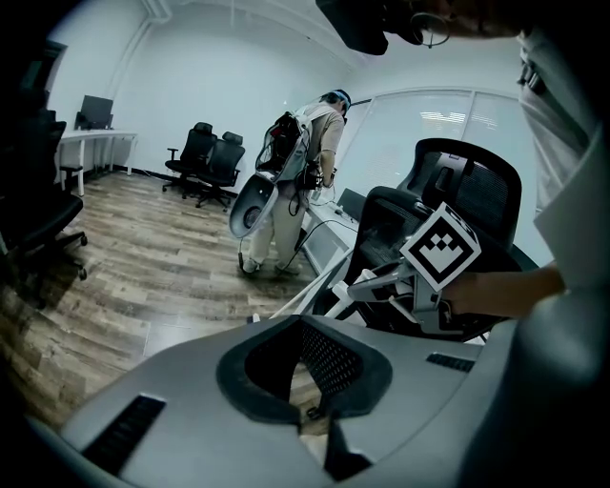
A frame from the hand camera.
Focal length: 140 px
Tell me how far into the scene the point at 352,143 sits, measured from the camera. ~1.67 m
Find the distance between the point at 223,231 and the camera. ~1.62 m
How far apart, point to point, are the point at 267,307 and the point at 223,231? ~1.11 m
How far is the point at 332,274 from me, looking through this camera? ~0.77 m
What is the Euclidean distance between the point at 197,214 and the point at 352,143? ~2.28 m
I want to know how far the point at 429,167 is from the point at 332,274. ~0.63 m
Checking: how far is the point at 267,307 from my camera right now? ~1.07 m
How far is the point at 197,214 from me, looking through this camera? ~1.63 m
